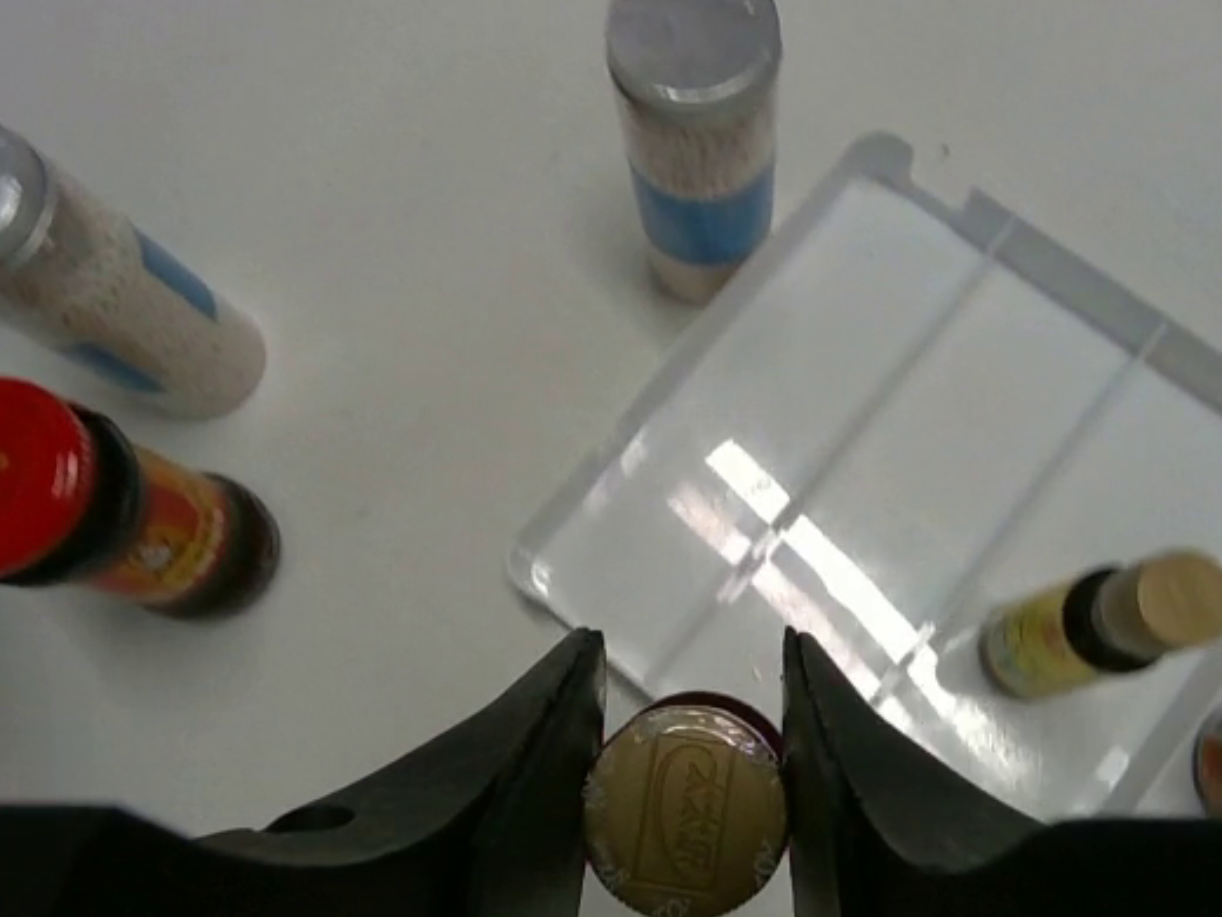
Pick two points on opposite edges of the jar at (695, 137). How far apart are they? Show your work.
True size ≈ 5.4 cm
Endpoints: (626, 137), (774, 137)
Size in the image = 774 - 626 = 148 px
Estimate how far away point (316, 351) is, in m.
0.440
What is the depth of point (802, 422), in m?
0.423
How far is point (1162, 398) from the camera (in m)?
0.420
